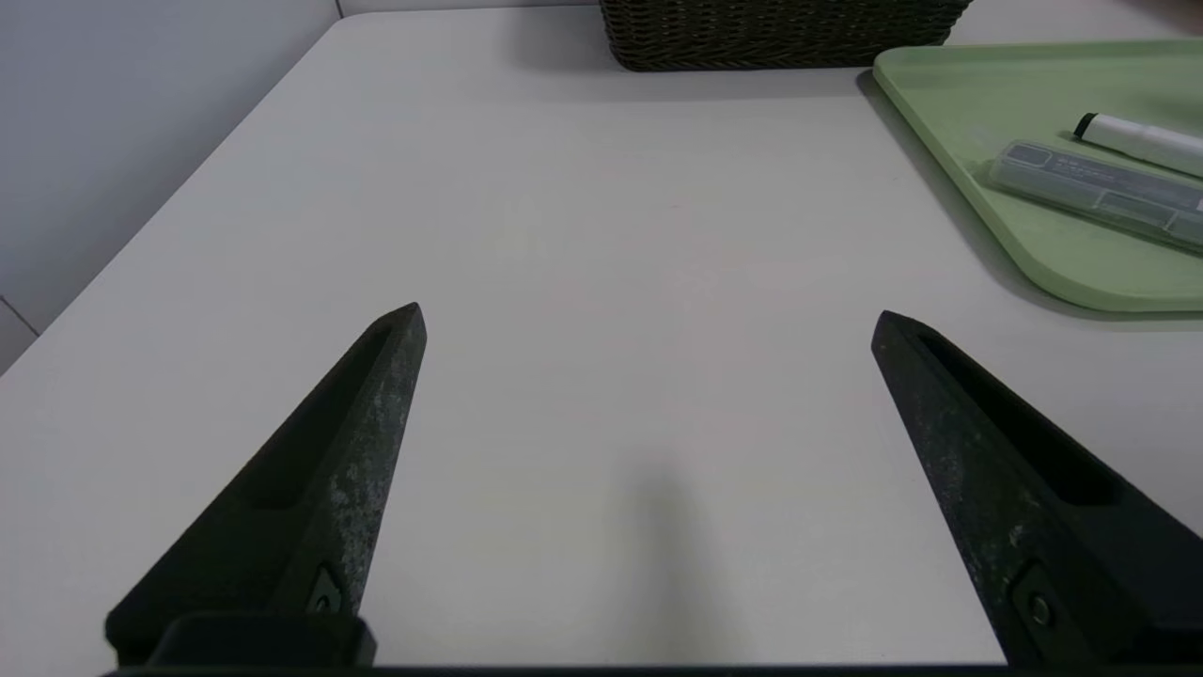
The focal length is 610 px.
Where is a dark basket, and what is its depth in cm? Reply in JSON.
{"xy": [670, 34], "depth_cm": 40.8}
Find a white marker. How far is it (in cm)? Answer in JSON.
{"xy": [1171, 149], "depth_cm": 31.2}
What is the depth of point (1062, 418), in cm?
20.9
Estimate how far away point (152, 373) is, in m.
0.240
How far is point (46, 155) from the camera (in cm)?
29.2
